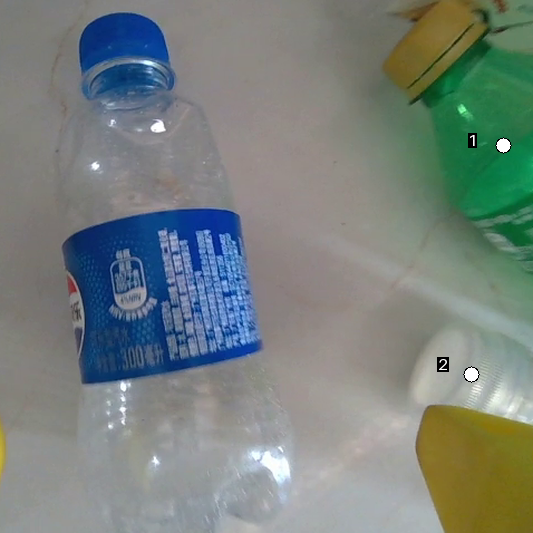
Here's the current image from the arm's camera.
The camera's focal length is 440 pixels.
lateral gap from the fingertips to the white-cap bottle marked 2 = right 8.7 centimetres
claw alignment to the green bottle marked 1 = right 9.5 centimetres, up 4.7 centimetres
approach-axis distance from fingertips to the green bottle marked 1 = 7.4 centimetres
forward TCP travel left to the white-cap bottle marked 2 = 4.5 centimetres
